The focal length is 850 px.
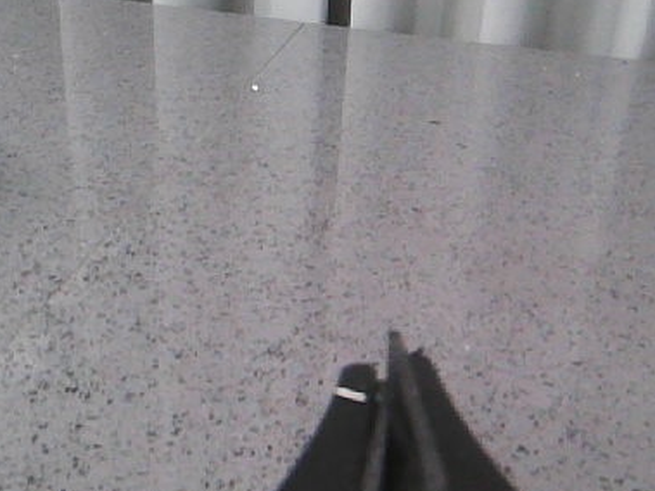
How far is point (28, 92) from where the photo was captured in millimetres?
510

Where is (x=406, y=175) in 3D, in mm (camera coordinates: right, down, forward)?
(41, -36, 435)

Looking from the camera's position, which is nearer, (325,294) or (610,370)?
(610,370)

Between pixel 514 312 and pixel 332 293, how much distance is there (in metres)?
0.07

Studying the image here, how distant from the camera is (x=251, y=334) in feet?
0.98

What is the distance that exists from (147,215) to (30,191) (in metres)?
0.06

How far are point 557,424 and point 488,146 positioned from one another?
24.7 cm

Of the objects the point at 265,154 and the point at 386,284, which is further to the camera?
the point at 265,154

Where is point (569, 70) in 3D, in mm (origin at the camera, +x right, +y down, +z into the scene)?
(189, -137, 651)

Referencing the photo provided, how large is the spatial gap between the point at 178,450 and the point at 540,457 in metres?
0.10

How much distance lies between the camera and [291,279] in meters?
0.33

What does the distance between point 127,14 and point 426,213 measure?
41.2cm

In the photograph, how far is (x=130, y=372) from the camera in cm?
27.6

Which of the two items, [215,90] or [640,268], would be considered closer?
[640,268]

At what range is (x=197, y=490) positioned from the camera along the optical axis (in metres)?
0.23

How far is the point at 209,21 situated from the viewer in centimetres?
70.6

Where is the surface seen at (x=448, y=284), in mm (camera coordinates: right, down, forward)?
(48, 15, 338)

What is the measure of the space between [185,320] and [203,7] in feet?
1.70

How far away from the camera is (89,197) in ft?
1.27

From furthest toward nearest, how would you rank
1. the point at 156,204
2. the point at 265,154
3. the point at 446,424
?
the point at 265,154 > the point at 156,204 > the point at 446,424

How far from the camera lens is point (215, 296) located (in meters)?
0.32

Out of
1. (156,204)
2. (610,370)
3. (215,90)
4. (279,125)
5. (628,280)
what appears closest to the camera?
(610,370)

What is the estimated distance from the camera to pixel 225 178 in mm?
415
